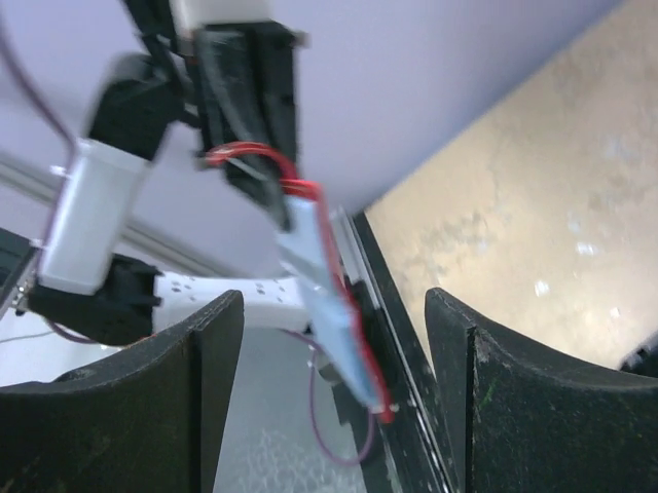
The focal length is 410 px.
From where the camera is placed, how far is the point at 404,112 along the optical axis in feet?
2.331

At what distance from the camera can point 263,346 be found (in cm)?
81.5

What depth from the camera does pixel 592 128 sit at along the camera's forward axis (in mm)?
557

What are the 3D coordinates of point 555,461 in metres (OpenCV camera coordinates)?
(0.035, 0.034, 0.064)

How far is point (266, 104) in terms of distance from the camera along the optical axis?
25.0 cm

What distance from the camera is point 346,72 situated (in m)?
0.648

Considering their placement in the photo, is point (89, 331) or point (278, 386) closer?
point (89, 331)

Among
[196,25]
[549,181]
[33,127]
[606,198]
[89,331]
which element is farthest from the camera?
[33,127]

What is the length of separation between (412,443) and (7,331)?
1417 mm

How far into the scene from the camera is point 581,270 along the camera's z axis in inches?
18.99

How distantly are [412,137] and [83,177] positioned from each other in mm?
561

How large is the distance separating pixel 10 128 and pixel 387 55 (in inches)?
23.04

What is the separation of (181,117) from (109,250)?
0.163m

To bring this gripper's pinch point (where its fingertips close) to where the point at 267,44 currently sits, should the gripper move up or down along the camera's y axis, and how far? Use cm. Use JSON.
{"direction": "up", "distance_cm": 14.2}

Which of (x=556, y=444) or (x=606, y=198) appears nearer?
(x=556, y=444)

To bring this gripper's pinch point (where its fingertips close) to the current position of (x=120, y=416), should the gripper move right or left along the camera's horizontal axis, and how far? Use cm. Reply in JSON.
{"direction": "left", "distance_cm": 3.4}

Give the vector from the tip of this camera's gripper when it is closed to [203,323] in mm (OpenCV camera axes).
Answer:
(-34, 3, -42)

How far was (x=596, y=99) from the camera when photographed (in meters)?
0.574

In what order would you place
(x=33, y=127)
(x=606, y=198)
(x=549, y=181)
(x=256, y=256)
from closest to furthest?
(x=606, y=198) < (x=549, y=181) < (x=33, y=127) < (x=256, y=256)

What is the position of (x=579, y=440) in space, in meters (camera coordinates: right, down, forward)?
(0.035, 0.027, 0.057)

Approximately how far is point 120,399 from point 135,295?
433 mm

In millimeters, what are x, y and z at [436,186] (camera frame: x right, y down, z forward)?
(177, -115, 710)

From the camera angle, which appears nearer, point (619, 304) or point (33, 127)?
point (619, 304)

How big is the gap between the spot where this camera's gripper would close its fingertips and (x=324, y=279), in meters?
0.085

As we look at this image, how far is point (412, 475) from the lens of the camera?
1.651ft

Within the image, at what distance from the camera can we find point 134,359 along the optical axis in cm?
8.4

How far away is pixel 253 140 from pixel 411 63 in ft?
1.648
